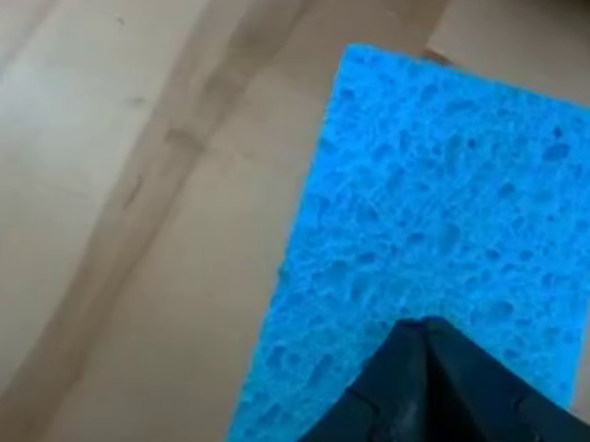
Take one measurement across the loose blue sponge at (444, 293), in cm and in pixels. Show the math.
True size ≈ 5.7 cm
Opposite edges: (287, 248), (584, 333)
Apparent size = √((584 − 287)² + (333 − 248)²) = 309 px
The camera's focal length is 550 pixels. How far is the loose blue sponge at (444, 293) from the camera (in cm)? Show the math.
Depth = focal length × true size ÷ apparent size = 550 × 5.7 ÷ 309 = 10.1 cm
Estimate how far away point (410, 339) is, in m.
0.095
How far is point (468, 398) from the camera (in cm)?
7.2
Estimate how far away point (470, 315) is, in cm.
10.1
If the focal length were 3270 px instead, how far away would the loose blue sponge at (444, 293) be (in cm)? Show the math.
Depth = focal length × true size ÷ apparent size = 3270 × 5.7 ÷ 309 = 60.3 cm
